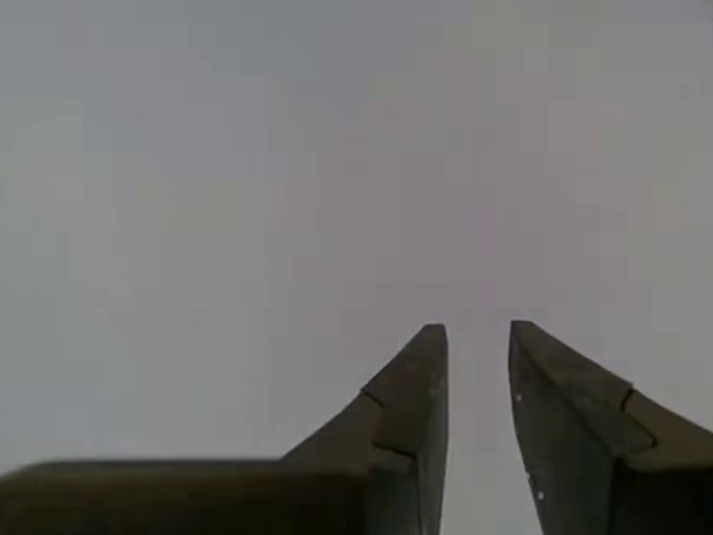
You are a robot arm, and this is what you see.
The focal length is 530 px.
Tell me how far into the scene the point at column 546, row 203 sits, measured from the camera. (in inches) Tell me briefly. It's roughly 7.8 inches from the lens.
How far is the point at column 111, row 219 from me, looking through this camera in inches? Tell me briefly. 9.0 inches.
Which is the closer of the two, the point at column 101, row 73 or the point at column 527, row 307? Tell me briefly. Looks like the point at column 527, row 307.
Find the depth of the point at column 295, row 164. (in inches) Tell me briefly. The depth is 8.5 inches.
